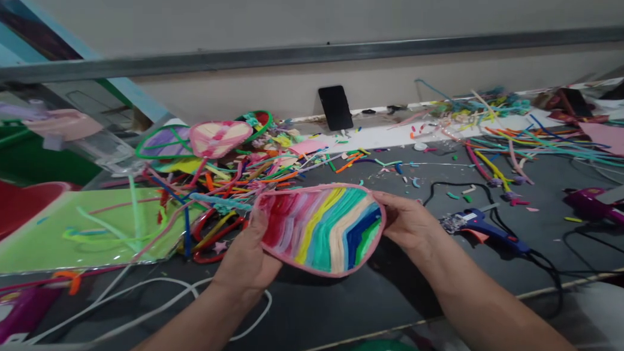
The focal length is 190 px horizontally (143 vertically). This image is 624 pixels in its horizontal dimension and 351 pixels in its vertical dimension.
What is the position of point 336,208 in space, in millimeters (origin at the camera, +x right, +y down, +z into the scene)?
(38, 64, 275)

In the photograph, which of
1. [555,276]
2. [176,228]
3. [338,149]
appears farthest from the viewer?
[338,149]

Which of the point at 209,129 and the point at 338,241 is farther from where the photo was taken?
the point at 209,129

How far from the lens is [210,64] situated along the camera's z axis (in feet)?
1.446

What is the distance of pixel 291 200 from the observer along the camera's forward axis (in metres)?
0.271

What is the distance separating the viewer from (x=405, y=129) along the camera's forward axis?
1.903 ft

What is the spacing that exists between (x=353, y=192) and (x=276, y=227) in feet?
0.406

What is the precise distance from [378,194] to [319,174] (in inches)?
9.00

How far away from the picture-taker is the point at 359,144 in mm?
542

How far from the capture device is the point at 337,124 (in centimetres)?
57.8

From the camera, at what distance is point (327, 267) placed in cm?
26.6

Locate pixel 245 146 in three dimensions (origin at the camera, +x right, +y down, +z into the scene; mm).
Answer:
(-185, -108, 584)

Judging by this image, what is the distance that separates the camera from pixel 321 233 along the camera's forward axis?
10.84 inches

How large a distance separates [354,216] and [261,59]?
0.475 metres

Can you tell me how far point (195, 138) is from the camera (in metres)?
0.537

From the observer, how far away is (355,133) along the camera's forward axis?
1.940 ft

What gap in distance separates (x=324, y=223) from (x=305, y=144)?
364 mm

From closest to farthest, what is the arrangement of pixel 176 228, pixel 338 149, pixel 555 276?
pixel 555 276
pixel 176 228
pixel 338 149

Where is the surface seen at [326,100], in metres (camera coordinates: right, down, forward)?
(0.046, -0.296, 0.567)

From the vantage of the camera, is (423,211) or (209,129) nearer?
(423,211)

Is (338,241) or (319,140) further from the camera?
(319,140)

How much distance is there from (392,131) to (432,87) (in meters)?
0.223

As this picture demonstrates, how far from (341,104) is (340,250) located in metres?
0.521
